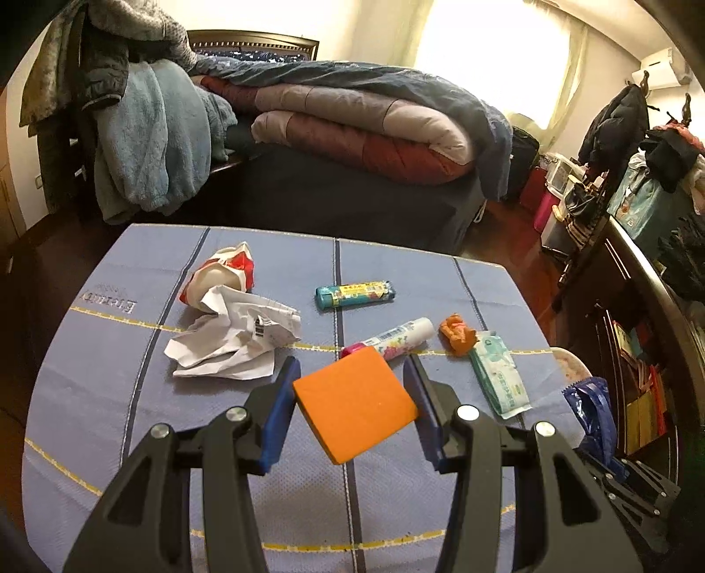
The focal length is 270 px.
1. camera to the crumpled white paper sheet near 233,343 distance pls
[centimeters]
18 centimeters
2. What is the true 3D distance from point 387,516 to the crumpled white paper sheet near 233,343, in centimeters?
16 centimeters
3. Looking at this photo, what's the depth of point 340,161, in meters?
0.55 meters
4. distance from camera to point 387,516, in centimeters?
13 centimeters
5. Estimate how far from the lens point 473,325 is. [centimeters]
28 centimeters
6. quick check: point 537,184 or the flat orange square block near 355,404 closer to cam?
the flat orange square block near 355,404
